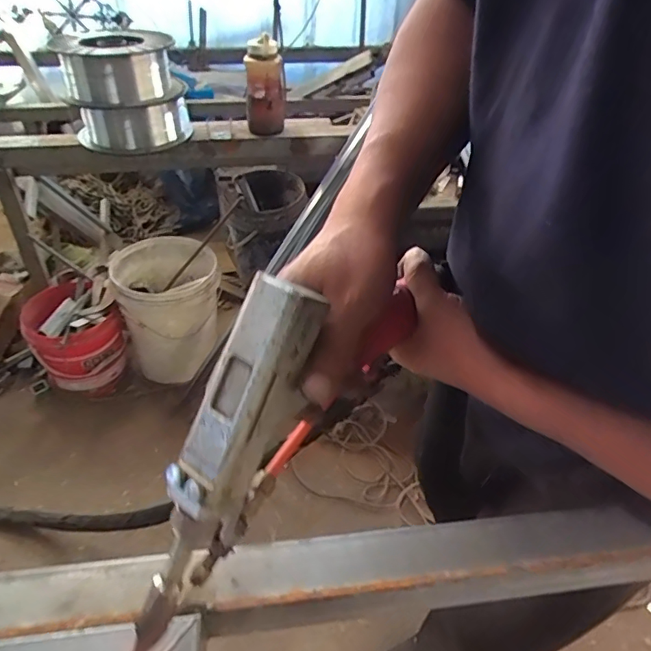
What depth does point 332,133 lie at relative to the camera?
4.574ft

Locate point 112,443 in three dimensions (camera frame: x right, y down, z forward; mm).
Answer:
(-611, 338, 1473)

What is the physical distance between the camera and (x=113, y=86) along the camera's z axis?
3.864 feet

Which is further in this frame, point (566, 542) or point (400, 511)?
point (400, 511)

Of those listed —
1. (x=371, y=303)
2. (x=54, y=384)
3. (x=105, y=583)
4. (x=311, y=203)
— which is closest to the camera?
(x=371, y=303)

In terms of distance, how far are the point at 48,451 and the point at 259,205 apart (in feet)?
3.379

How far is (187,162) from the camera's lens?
4.377ft

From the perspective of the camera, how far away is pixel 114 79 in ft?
3.842

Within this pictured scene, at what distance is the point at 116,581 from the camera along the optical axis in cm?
35.8

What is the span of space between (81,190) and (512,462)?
2.296 metres

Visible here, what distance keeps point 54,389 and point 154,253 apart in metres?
0.525

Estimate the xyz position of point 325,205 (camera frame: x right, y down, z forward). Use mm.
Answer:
(-1, -296, 1265)

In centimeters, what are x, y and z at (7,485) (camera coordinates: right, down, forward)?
(-84.7, 42.6, 136.9)

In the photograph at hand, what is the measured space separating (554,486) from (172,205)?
2.427 metres

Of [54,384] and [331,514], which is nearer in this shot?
[331,514]

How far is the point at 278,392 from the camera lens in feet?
0.911

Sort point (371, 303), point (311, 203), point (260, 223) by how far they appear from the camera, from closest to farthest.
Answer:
1. point (371, 303)
2. point (311, 203)
3. point (260, 223)

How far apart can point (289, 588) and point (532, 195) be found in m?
0.299

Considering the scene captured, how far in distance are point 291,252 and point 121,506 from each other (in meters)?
0.805

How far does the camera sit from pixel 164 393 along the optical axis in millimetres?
1579

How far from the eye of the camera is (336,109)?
85.84 inches

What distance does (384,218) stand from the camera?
32.6 centimetres

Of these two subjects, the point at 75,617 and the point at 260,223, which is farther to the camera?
the point at 260,223
